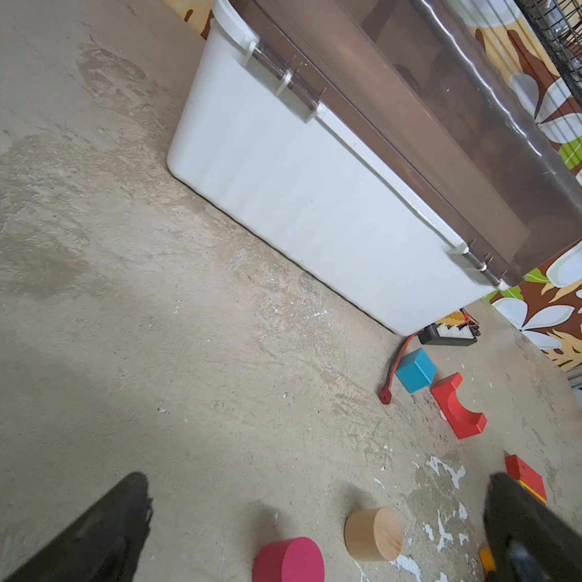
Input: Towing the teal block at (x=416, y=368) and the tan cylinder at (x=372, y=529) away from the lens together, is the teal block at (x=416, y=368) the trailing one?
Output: no
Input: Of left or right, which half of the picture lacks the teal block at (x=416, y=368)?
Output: left
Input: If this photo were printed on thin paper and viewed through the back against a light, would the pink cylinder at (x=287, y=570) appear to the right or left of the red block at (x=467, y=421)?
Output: right
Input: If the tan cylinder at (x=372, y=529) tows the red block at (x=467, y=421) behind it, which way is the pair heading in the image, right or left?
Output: left
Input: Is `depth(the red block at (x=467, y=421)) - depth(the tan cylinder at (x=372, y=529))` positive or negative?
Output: positive
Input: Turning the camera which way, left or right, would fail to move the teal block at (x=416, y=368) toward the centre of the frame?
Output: left
